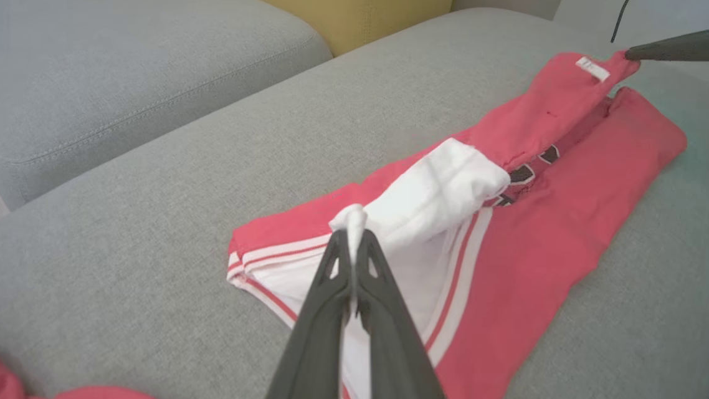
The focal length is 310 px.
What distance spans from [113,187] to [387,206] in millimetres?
267

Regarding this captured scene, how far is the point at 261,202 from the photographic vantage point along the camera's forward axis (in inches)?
9.46

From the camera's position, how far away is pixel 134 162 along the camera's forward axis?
29.4 centimetres

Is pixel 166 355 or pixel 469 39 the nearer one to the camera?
pixel 166 355

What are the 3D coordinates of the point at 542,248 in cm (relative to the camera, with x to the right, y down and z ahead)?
(12.7, 3.3, 20.4)

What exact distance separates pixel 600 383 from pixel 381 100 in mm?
296

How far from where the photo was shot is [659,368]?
7.18 inches

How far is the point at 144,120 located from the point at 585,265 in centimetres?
51.1

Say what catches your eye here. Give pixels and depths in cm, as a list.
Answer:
- yellow cushion (339, 5): 57.7 cm

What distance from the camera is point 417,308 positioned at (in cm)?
17.6

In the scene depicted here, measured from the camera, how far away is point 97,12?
0.55m

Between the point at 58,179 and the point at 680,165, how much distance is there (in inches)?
27.71

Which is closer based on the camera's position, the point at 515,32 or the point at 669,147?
the point at 669,147

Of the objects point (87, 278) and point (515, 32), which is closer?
point (87, 278)

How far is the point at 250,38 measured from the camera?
514 millimetres

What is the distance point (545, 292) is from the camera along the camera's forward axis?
0.619 feet

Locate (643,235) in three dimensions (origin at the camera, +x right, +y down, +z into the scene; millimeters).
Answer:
(234, 29, 238)

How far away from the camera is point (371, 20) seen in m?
0.58
